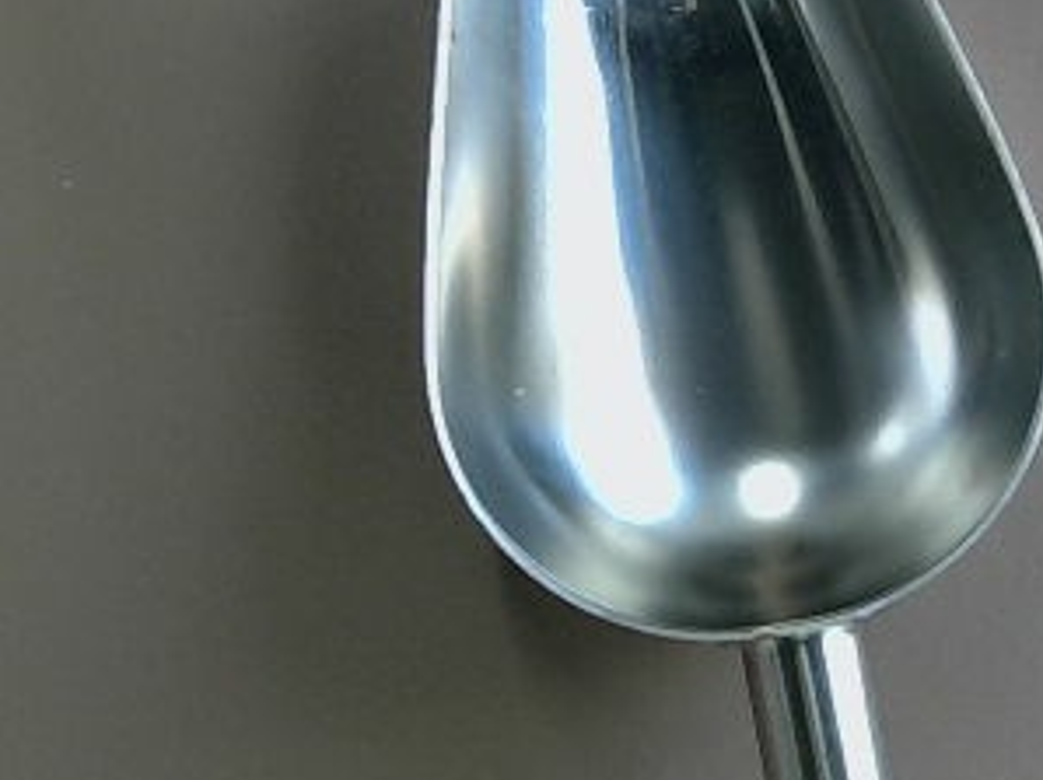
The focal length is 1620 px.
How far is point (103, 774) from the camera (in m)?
0.285
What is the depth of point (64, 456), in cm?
29.0
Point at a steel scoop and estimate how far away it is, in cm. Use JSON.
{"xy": [761, 110], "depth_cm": 26.4}
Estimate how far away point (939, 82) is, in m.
0.255
